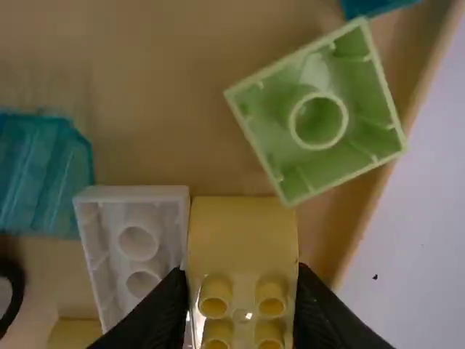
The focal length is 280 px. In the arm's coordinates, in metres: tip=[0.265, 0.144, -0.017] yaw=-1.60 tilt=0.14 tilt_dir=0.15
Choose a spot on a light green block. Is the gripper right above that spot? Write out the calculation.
Light green block: at (315, 114)
Going straight down, the gripper lands at: (240, 280)
Offset right in the image ≈ 0.019 m
Offset up in the image ≈ 0.055 m
Image right, in the arm's axes = (cos(yaw), sin(yaw)) = (cos(-1.60), sin(-1.60)) = (-0.029, -1.000)
Image up, in the arm's axes = (-sin(yaw), cos(yaw)) = (1.000, -0.029)
Move = offset right × image right + offset up × image up = 0.019 × (-0.029, -1.000) + 0.055 × (1.000, -0.029) = (0.054, -0.021) m
Goal = tip + move = (0.265, 0.144) + (0.054, -0.021) = (0.319, 0.123) m
Length of the move = √(0.054² + (-0.021)²) = 0.058 m
Lined up (within 0.02 m)? 0.058 ≥ 0.02, so no
